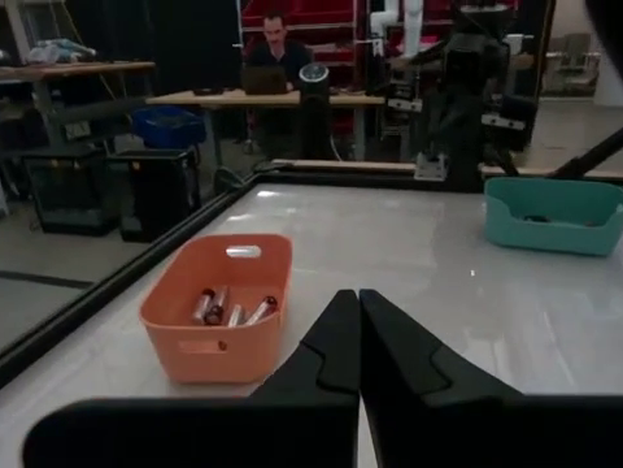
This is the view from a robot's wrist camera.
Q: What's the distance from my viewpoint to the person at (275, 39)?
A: 3378 mm
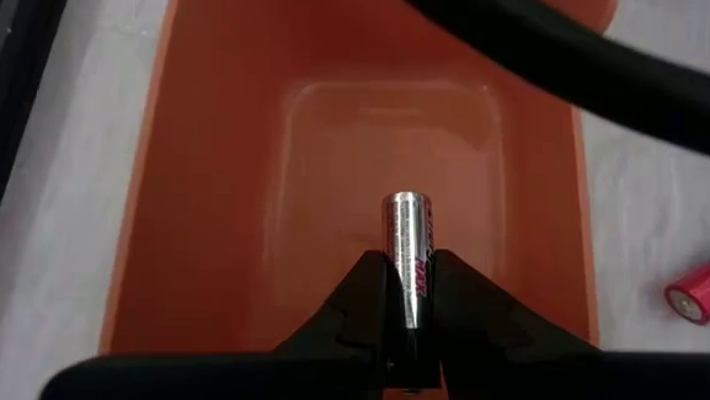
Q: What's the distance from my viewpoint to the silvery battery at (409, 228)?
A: 96 mm
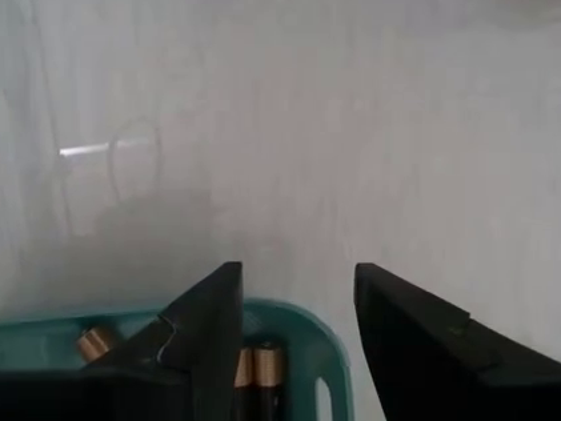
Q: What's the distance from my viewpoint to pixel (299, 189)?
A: 205 mm
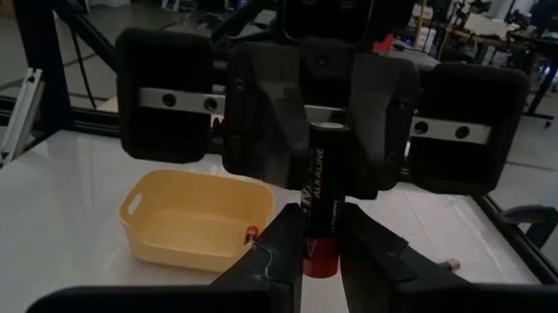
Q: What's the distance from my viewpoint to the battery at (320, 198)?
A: 90 mm
